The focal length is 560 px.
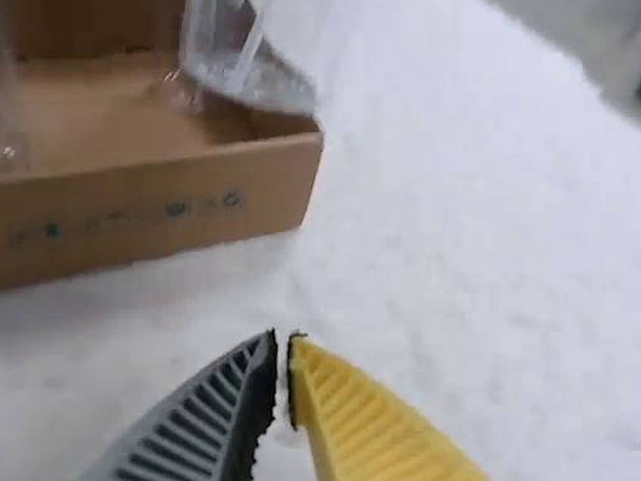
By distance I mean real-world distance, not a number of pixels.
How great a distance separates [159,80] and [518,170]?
21.2 centimetres

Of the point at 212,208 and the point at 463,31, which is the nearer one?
the point at 212,208

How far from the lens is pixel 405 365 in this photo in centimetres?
22.9

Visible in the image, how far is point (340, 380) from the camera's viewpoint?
4.56 inches

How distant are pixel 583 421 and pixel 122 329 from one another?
0.615 feet

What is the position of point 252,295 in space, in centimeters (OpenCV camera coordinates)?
(-3.0, 2.4, 24.2)

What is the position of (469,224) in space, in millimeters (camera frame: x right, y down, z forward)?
(78, -8, 292)

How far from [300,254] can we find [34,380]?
0.119 meters

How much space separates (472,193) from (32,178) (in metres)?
0.216

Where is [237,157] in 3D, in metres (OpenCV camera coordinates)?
(-0.032, -0.031, 0.214)

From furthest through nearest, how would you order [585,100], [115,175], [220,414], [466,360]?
[585,100], [466,360], [115,175], [220,414]

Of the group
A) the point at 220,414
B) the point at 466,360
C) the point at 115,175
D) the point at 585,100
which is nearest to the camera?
the point at 220,414

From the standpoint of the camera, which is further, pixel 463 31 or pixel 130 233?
pixel 463 31

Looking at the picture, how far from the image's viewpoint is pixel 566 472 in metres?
0.209

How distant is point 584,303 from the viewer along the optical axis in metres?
0.268

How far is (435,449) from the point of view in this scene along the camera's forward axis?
94 mm

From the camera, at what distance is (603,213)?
313mm

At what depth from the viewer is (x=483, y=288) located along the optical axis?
0.265m

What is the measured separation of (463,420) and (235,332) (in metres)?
0.096

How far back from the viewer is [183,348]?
0.219 m

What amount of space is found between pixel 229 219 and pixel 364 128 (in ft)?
0.433

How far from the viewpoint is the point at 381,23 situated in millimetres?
427

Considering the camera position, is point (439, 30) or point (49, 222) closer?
point (49, 222)
